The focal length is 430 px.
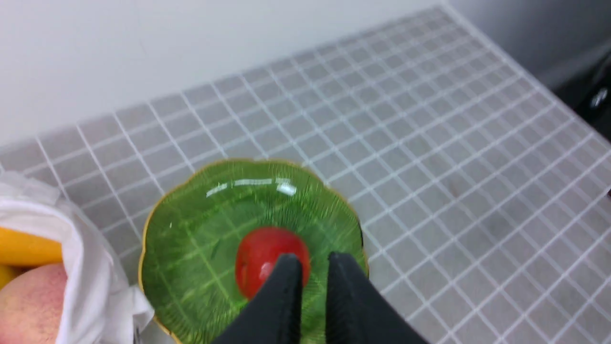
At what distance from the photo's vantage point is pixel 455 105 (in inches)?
30.24

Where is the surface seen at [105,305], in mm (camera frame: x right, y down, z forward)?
(-152, 97, 327)

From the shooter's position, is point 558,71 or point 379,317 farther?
point 558,71

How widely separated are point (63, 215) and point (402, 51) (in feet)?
2.250

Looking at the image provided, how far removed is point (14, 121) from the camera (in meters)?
0.527

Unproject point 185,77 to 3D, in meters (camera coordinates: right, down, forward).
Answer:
(-0.178, -0.147, 0.636)

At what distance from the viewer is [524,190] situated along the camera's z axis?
2.214 ft

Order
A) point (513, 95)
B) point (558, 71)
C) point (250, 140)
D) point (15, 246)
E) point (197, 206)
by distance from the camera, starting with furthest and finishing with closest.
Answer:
point (558, 71)
point (513, 95)
point (250, 140)
point (197, 206)
point (15, 246)

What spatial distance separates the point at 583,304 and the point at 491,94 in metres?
0.399

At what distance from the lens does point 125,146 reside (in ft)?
1.914

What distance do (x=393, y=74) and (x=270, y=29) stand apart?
0.815ft

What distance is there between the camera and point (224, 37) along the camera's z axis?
2.050 feet

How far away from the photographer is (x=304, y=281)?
1.594 ft

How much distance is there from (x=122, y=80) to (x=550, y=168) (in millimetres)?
672

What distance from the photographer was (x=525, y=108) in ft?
2.628

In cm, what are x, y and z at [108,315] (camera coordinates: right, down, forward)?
(-15.3, 10.6, 33.4)

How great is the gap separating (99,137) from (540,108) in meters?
0.754

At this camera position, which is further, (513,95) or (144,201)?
(513,95)

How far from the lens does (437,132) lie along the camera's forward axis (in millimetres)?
719

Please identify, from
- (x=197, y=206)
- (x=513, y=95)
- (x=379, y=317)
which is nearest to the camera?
(x=379, y=317)

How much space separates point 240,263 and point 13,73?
33.4 cm

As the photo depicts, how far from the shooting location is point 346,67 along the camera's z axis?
2.535 ft

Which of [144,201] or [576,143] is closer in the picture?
[144,201]
